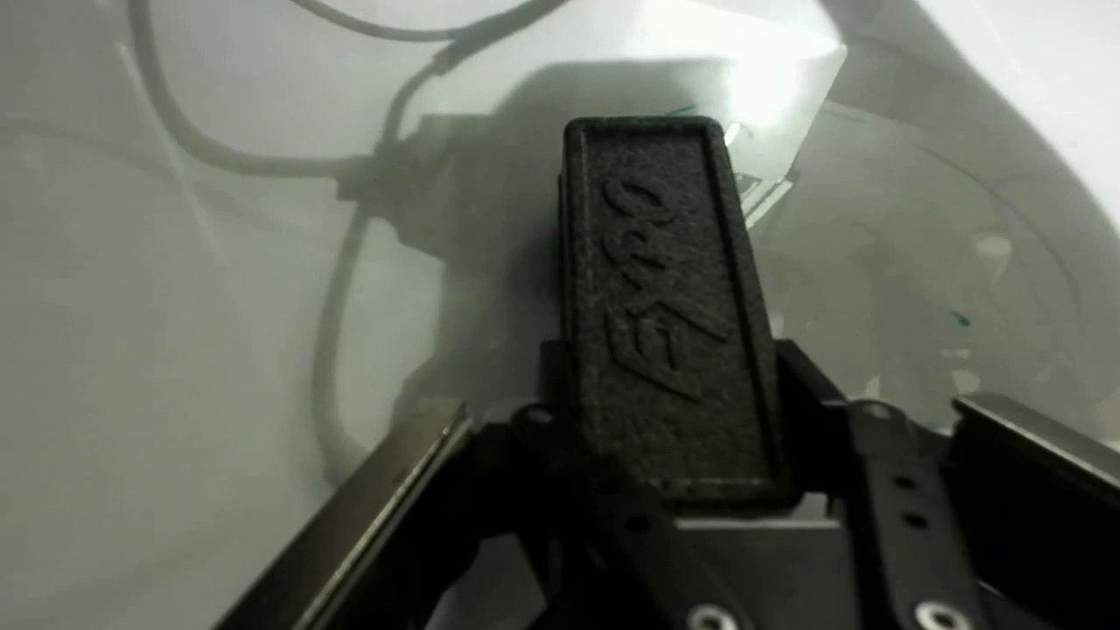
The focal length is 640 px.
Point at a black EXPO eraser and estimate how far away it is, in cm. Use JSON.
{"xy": [661, 307], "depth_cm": 15.2}
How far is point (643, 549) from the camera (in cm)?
8.0
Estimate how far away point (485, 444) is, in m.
0.122
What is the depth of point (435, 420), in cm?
11.7
